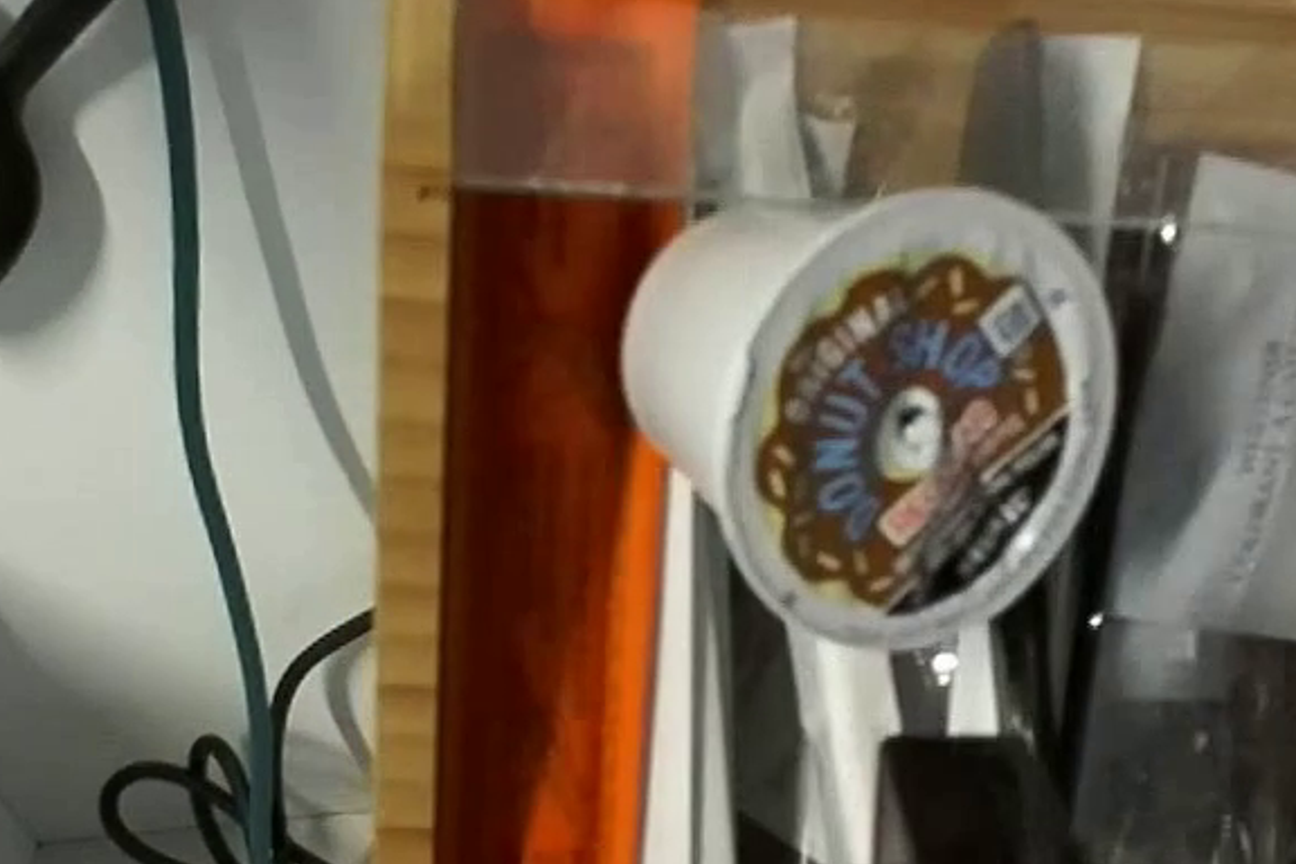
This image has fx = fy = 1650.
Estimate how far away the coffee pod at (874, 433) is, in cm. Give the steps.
Actual size ≈ 5.0 cm
Edge pixels: (855, 209), (894, 649)
Size in pixels = √((894 − 855)² + (649 − 209)²) = 442 px
Distance = focal length × actual size / size in pixels = 1650 × 5.0 / 442 = 18.7 cm
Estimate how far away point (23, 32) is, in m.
0.48
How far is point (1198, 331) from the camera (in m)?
0.23
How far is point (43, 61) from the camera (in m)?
0.49
